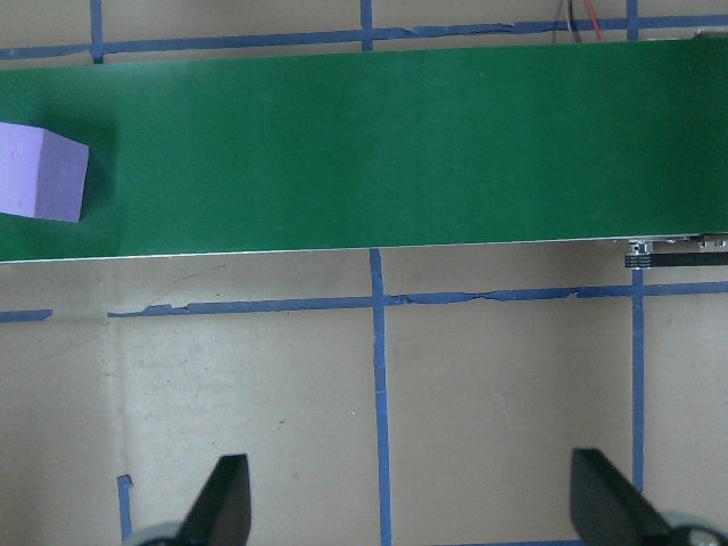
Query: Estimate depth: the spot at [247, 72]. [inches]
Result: 15.9
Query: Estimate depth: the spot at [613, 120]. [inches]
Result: 15.9
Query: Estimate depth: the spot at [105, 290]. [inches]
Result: 19.2
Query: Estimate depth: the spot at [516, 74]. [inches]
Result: 15.8
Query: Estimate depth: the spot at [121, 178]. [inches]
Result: 16.1
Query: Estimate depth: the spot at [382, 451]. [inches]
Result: 19.6
